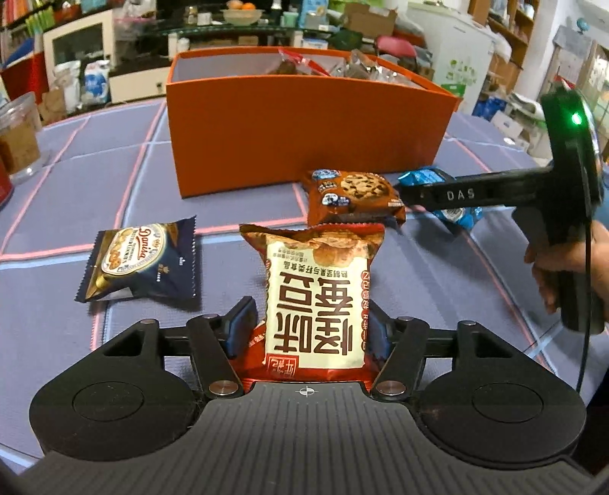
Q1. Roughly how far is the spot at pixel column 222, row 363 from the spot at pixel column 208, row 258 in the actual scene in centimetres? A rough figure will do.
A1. 13

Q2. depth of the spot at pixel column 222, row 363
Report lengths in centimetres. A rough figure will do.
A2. 7

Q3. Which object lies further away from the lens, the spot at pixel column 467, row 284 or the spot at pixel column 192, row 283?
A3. spot at pixel column 467, row 284

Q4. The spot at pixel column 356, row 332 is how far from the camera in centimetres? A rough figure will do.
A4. 12

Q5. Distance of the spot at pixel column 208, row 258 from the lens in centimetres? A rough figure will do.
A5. 19

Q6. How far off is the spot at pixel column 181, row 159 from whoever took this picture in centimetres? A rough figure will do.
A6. 20

